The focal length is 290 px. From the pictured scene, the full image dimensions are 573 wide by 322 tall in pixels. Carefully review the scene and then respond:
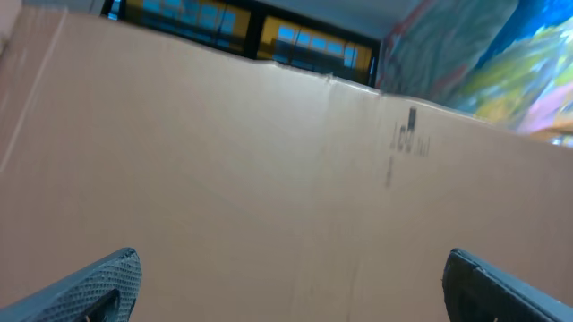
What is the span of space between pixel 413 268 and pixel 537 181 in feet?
1.537

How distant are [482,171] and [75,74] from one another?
41.03 inches

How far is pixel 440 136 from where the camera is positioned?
30.97 inches

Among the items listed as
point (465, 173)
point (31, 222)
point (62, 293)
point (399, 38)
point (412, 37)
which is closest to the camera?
point (62, 293)

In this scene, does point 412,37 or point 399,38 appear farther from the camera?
point 399,38

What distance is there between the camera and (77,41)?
64.7 cm

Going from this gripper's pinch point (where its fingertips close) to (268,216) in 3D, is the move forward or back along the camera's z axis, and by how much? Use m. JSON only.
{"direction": "forward", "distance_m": 0.575}

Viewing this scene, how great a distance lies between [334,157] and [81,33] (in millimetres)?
650

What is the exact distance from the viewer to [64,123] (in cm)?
61.7

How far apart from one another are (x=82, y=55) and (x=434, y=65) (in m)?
1.831

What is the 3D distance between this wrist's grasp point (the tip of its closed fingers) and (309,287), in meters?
0.627

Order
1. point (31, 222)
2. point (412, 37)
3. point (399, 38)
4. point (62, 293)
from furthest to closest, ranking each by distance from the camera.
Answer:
point (399, 38)
point (412, 37)
point (31, 222)
point (62, 293)

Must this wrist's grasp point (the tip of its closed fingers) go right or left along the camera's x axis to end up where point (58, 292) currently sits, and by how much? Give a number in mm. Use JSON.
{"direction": "left", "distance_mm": 52}

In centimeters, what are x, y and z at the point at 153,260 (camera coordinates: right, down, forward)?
(-28.3, 20.9, 61.1)

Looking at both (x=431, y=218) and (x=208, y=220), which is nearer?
(x=208, y=220)

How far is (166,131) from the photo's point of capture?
2.151 feet

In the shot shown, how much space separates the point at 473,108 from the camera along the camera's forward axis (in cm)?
140.2

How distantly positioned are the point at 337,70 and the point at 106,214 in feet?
7.588

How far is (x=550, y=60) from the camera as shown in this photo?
3.640 feet

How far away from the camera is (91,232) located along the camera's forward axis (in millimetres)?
596

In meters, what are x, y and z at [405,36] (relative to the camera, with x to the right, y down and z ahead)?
(0.919, -0.982, 2.256)

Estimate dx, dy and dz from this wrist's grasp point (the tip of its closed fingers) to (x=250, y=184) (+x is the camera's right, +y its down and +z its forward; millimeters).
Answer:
(-85, 19, 578)

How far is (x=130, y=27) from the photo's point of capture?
67.6 cm

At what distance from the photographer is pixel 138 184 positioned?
2.055 ft

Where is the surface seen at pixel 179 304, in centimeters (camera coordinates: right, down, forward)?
(-22.7, 30.1, 60.8)

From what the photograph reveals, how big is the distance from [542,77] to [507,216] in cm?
69.2

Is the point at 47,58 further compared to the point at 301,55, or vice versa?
the point at 301,55
